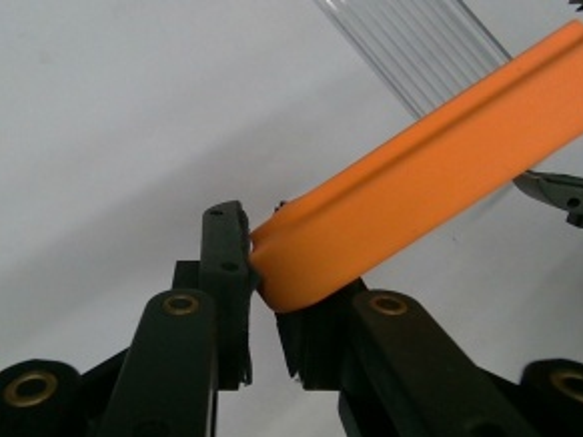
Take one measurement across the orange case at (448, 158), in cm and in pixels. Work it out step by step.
Physical size ≈ 2.0 cm
Edge pixels: (423, 119), (476, 201)
Size in pixels = √((476 − 423)² + (201 − 119)²) = 98 px
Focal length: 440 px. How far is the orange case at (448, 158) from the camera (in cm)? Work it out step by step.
Depth = focal length × physical size / size in pixels = 440 × 2.0 / 98 = 9.0 cm
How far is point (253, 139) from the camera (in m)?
0.267
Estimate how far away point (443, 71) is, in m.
0.309
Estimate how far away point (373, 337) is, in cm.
6.9
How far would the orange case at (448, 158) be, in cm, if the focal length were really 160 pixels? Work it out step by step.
Depth = focal length × physical size / size in pixels = 160 × 2.0 / 98 = 3.3 cm
